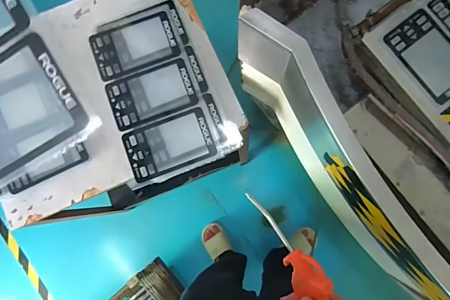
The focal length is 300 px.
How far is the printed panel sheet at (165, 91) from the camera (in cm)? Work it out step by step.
Endpoints: (128, 15), (185, 166)
True span ~ 37.3 cm
Span in pixels = sqrt((185 - 128)**2 + (166 - 15)**2) = 161 px
Distance = focal length * true span / span in pixels = 300 * 37.3 / 161 = 69.5 cm
